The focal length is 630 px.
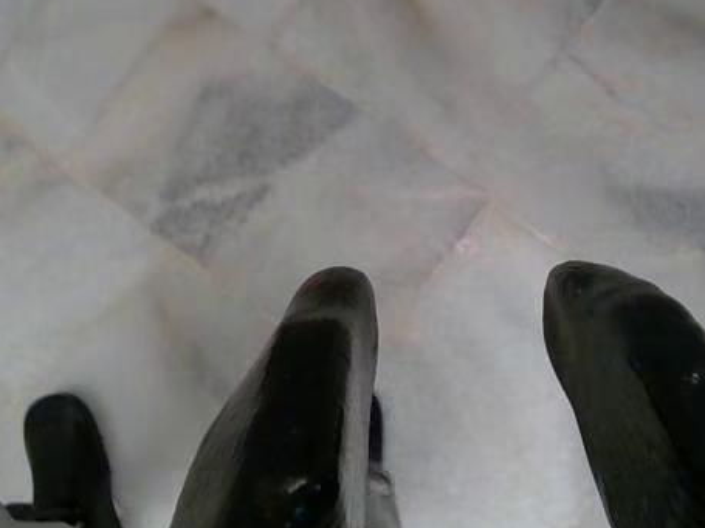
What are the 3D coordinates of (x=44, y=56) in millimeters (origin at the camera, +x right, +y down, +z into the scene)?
(-372, -252, 776)

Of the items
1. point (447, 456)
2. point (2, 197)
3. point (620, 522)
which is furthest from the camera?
point (2, 197)

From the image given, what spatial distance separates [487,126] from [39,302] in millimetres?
540

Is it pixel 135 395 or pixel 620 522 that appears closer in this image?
pixel 620 522

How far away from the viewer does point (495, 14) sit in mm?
725

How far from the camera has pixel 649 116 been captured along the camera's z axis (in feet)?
2.262

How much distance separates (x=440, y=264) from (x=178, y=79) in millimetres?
379

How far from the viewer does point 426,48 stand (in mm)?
726

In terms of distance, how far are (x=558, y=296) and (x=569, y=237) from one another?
24.43 inches

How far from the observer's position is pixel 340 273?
95mm

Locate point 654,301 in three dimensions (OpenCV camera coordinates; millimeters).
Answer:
(37, 5, 74)

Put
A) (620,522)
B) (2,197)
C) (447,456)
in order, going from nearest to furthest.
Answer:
(620,522) → (447,456) → (2,197)

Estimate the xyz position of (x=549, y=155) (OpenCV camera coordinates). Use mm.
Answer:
(223, -122, 692)

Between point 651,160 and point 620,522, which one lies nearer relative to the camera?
point 620,522

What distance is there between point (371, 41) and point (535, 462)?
0.505 meters

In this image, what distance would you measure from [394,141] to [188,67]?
0.865ft

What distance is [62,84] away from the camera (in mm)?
766

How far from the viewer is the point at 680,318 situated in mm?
70

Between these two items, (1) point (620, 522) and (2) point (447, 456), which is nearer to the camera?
(1) point (620, 522)

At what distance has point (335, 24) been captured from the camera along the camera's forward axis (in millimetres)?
743

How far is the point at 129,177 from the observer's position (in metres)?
0.737

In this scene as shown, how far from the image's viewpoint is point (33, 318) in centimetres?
72.3

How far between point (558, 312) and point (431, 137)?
2.093 ft
